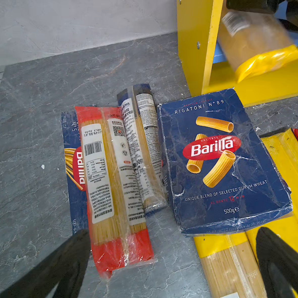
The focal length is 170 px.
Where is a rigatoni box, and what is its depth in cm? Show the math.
Location: (217, 162)
Opposite edges: (206, 94), (237, 232)
Span in pixels = √((237 − 206)² + (232 − 94)²) = 141 px
True span ≈ 20.6 cm
Distance from the camera = focal length × true span ÷ span in pixels = 170 × 20.6 ÷ 141 = 24.8 cm
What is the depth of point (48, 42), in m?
0.484
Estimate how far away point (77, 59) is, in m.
0.483
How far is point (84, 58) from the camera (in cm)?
48.2
